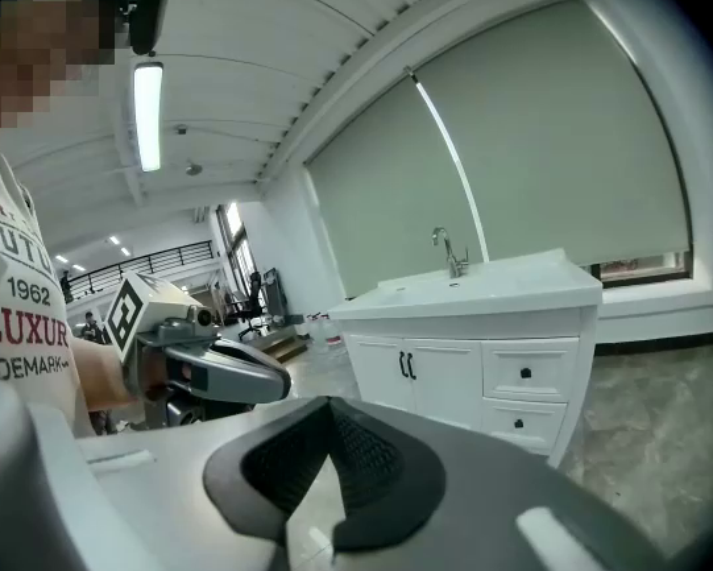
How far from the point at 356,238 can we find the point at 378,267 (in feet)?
1.49

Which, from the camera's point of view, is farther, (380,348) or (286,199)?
(286,199)

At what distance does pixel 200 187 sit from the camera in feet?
7.94

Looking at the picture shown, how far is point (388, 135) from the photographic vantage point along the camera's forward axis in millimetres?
1762

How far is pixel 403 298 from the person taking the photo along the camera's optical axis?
3.283 ft

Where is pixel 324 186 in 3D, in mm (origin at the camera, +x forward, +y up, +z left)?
(2504, 1322, 401)

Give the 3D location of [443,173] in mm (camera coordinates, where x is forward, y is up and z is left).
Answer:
(1575, 975, -763)

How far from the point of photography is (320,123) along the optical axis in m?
2.03

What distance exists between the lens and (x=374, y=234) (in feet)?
7.29

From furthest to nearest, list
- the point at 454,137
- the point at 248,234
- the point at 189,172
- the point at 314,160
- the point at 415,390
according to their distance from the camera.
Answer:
the point at 248,234 > the point at 314,160 > the point at 189,172 > the point at 454,137 > the point at 415,390

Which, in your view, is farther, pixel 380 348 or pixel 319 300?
pixel 319 300

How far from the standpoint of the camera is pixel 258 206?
3441mm

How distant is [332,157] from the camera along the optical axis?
7.482 feet

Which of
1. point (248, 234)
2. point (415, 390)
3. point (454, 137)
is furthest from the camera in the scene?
point (248, 234)

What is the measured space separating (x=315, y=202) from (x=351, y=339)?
7.504 ft

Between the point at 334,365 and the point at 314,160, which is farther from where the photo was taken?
the point at 314,160

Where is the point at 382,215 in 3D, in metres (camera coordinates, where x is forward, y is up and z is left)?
(2.091, 0.748, -0.287)

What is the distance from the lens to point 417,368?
77.3 centimetres

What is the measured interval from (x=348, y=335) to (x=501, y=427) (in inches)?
30.92

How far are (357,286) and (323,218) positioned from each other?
106.3 centimetres

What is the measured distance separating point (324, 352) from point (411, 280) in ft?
5.76

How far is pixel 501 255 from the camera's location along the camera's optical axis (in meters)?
1.48

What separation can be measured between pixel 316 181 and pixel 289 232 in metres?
0.90
